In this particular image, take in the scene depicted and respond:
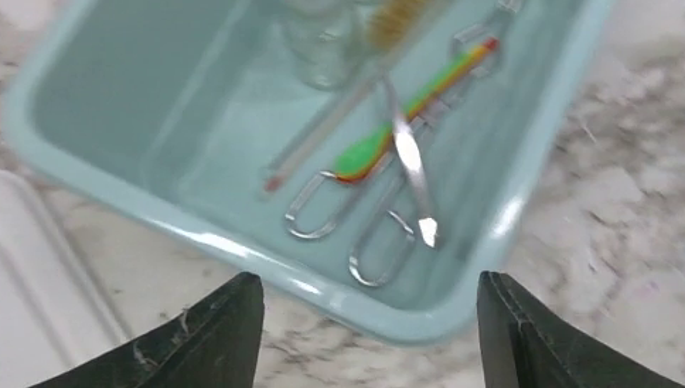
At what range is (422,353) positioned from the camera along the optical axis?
1.197ft

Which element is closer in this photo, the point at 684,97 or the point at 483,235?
the point at 483,235

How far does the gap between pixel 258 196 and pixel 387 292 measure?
101 millimetres

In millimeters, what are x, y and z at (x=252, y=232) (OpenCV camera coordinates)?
(-55, 24, 387)

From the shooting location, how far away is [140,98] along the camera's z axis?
331 mm

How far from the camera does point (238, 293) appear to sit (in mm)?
126

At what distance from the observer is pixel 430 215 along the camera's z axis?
383 mm

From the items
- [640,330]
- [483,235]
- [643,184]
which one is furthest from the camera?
[643,184]

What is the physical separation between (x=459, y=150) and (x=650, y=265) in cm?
14.2

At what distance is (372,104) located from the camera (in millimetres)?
406

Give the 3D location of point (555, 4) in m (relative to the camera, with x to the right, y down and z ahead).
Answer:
(0.143, -0.127, 0.401)

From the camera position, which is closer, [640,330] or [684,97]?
[640,330]

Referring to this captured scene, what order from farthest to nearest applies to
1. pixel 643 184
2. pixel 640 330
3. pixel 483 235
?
pixel 643 184 > pixel 640 330 > pixel 483 235

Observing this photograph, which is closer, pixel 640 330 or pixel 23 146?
pixel 23 146

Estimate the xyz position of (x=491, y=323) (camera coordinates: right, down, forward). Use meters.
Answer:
(0.031, 0.027, 0.125)

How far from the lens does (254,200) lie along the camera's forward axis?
1.291 ft

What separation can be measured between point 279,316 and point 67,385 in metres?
0.297

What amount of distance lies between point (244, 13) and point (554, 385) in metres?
0.349

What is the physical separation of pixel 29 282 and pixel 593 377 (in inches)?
14.85

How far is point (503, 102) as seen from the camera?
0.402m

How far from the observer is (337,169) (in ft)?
1.277

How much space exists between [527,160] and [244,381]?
0.156 metres

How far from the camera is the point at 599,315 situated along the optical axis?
1.194 feet
